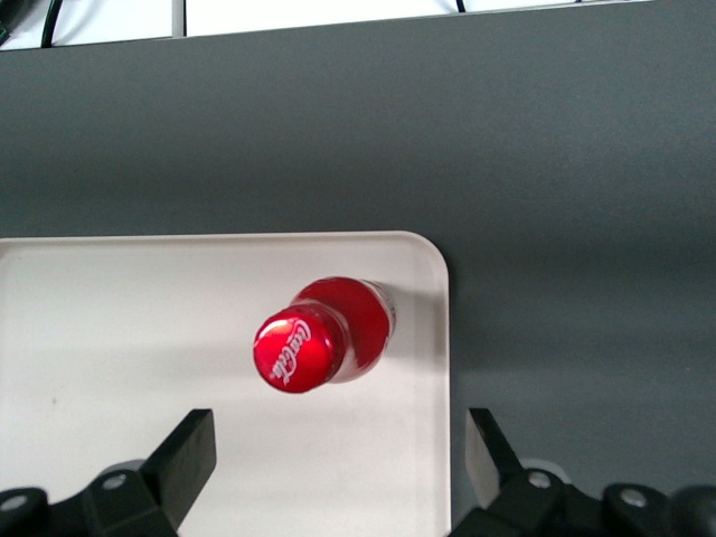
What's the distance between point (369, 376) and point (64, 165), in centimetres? 29.9
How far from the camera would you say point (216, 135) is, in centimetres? 33.7
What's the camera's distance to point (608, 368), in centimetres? 30.3
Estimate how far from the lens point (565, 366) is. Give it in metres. 0.305
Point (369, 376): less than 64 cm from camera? Yep
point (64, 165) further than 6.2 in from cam Yep
